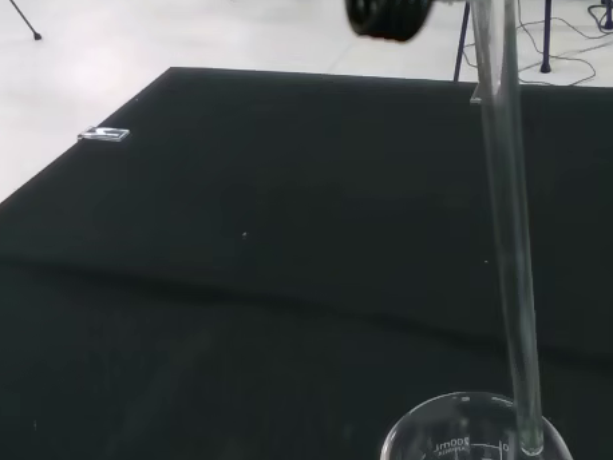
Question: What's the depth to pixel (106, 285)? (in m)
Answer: Roughly 0.579 meters.

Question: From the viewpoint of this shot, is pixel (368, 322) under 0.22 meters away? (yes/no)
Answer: no

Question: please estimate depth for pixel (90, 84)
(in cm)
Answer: Pixel (90, 84) sits about 279.2 centimeters away.

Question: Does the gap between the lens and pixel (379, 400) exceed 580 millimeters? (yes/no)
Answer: no

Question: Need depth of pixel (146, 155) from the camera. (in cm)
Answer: Looks like 73.0 centimeters.

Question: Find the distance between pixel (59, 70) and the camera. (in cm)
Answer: 292.6 centimeters or so.

